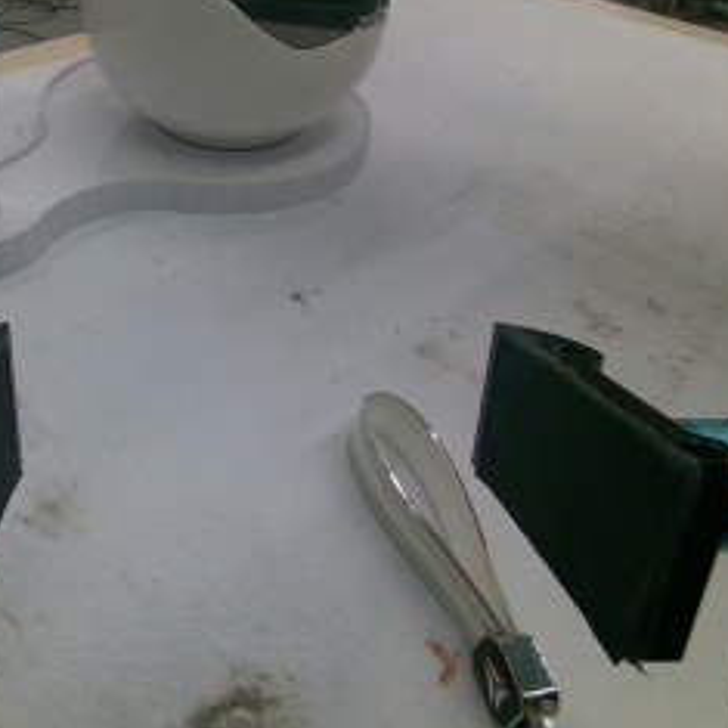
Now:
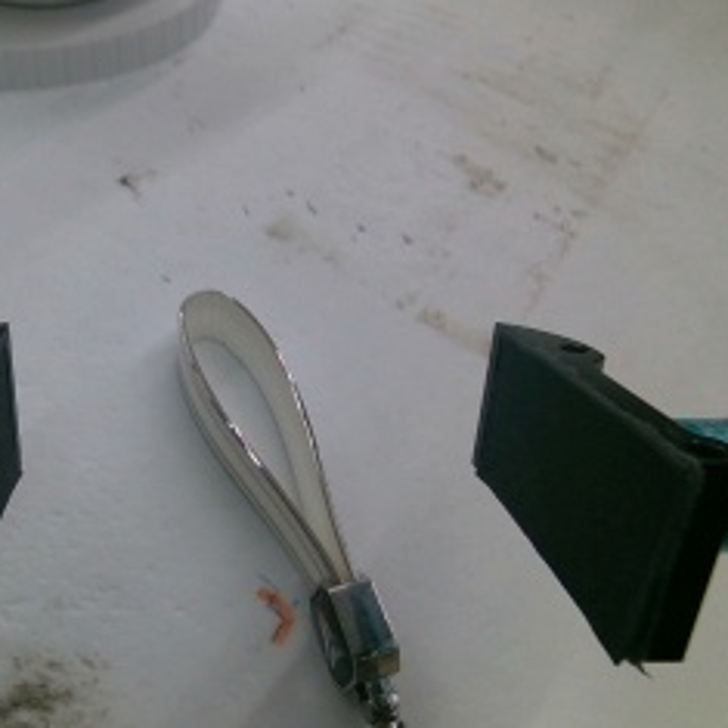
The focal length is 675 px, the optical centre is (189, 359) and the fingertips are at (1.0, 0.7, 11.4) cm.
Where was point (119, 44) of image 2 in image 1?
[288, 185]
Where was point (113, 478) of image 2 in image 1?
[302, 535]
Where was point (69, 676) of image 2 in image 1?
[276, 688]
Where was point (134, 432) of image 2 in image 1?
[317, 500]
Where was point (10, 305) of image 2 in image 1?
[209, 388]
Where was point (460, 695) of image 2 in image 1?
out of view
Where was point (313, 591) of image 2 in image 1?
[476, 644]
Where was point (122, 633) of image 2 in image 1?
[316, 659]
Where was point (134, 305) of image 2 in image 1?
[311, 398]
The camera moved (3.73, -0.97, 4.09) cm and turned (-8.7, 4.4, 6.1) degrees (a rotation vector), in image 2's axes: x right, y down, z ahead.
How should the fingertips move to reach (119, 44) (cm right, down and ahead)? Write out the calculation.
Same point in image 1: (288, 185)
Lens distortion: small
Without the rotation = (288, 185) rotated by (8.7, -4.4, -6.1) degrees = (214, 65)
Parallax in x = 214 - 119 = 95 px
Pixels from centre = 214 - 189 = 25 px
Depth = (focal length * move right - pixels from centre * move ahead) / parallax = (675 * 3.73 - 25 * 4.09) / 95 = (2517.75 - 102.25) / 95 = 2415.5 / 95 = 25.4 cm
Right of the camera = (x - centre x) * depth / focal length = (119 - 189) * 25.4 / 675 = -2.6 cm
Down from the camera = (y - centre y) * depth / focal length = (44 - 359) * 25.4 / 675 = -11.9 cm
Offset = (right, down, depth) - fingertips = (-2.6, -11.9, 25.4) - (1.0, 0.7, 11.4) = (-3.6, -12.6, 14.0) cm
Between the fingers? no
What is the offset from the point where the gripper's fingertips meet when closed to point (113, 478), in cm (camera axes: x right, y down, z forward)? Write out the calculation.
Same point in image 1: (302, 535)
Lens distortion: small
Without the rotation = (302, 535) rotated by (8.7, -4.4, -6.1) degrees = (259, 418)
Parallax in x = 259 - 113 = 146 px
Pixels from centre = 259 - 189 = 70 px
Depth = (focal length * move right - pixels from centre * move ahead) / parallax = (675 * 3.73 - 70 * 4.09) / 146 = (2517.75 - 286.3) / 146 = 2231.45 / 146 = 15.3 cm
Right of the camera = (x - centre x) * depth / focal length = (113 - 189) * 15.3 / 675 = -1.7 cm
Down from the camera = (y - centre y) * depth / focal length = (478 - 359) * 15.3 / 675 = 2.7 cm
Offset = (right, down, depth) - fingertips = (-1.7, 2.7, 15.3) - (1.0, 0.7, 11.4) = (-2.7, 2.0, 3.9) cm
Between the fingers? no
